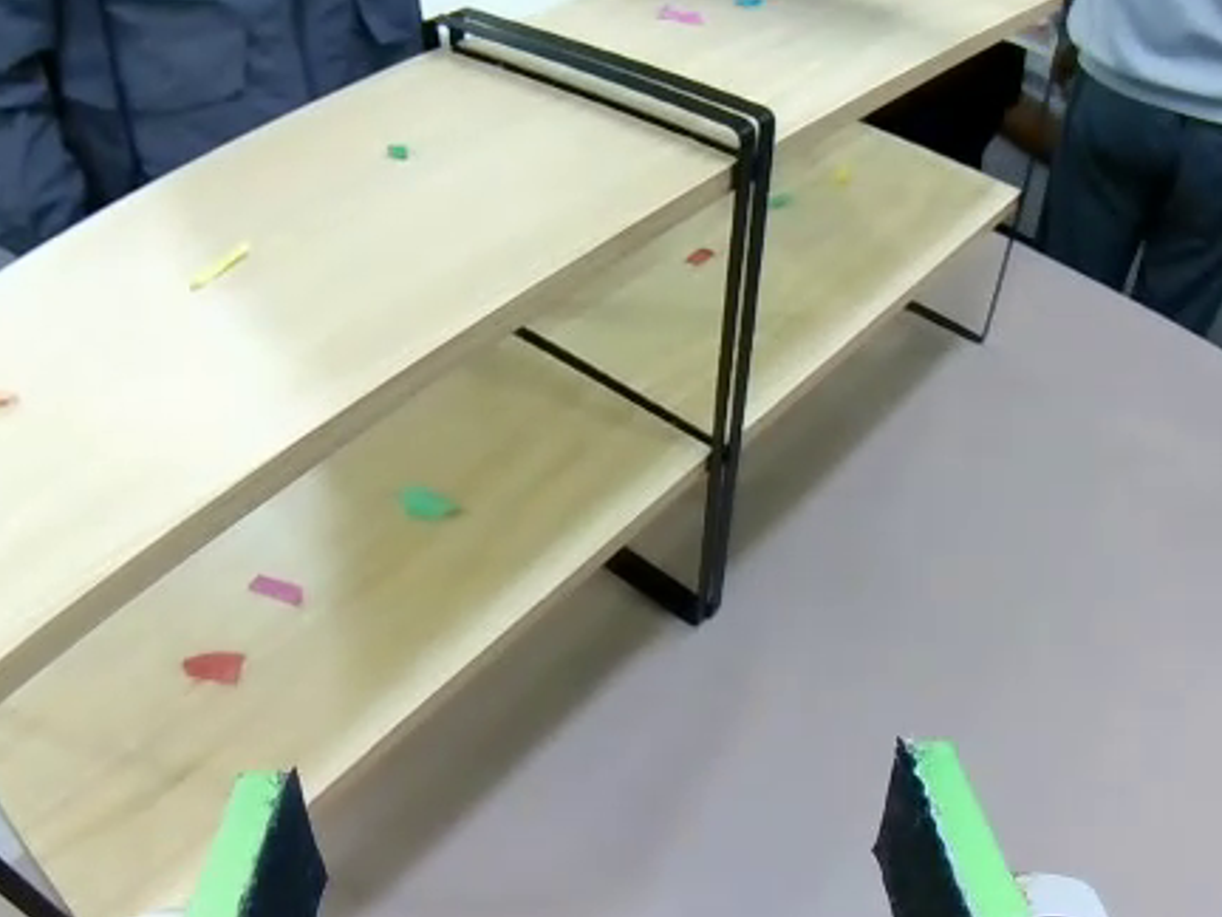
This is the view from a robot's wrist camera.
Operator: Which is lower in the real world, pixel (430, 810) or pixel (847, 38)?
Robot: pixel (430, 810)
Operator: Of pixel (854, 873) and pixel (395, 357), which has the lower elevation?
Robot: pixel (854, 873)
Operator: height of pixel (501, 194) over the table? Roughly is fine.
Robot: roughly 34 centimetres
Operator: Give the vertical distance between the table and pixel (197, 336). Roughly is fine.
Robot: roughly 34 centimetres
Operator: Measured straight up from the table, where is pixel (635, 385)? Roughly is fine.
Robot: roughly 16 centimetres
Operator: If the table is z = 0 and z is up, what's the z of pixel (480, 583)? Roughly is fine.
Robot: roughly 16 centimetres
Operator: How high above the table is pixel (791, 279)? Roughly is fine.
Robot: roughly 16 centimetres
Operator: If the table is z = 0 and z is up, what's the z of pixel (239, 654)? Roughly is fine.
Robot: roughly 16 centimetres
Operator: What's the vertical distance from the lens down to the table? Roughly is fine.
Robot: roughly 56 centimetres
